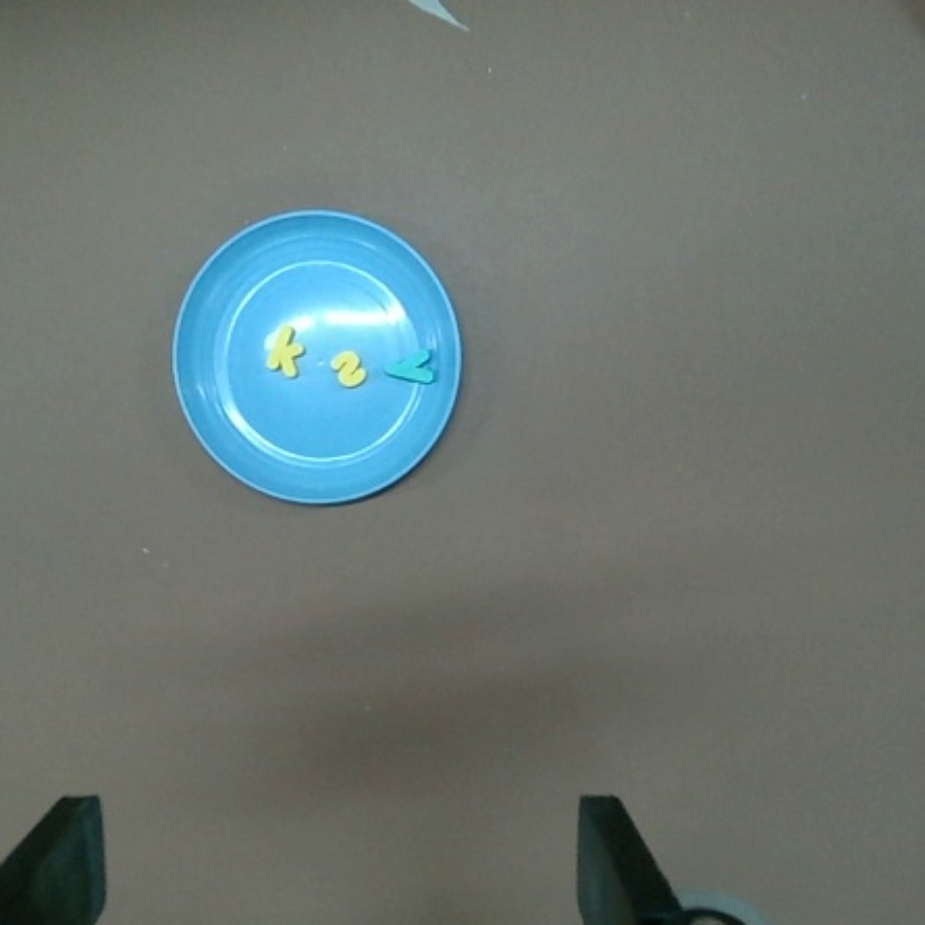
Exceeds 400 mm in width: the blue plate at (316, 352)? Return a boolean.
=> False
